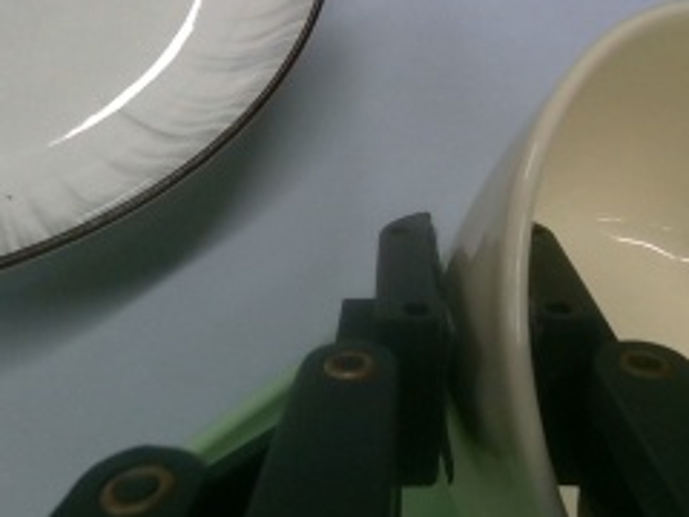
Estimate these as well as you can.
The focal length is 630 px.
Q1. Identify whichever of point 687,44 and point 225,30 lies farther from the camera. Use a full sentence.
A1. Of point 687,44 and point 225,30, the one with the larger depth is point 225,30.

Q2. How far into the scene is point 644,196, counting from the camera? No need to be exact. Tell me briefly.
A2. Point 644,196 is at a depth of 136 mm.

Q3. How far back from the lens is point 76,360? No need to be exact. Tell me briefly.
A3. The camera is separated from point 76,360 by 119 mm.

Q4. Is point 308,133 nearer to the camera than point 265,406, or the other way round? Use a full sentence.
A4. When point 265,406 and point 308,133 are compared by distance to the camera, the closer is point 265,406.

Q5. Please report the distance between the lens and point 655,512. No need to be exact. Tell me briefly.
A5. The camera is separated from point 655,512 by 52 mm.

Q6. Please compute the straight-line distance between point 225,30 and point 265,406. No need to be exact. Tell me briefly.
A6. Straight-line distance, point 225,30 to point 265,406: 78 mm.

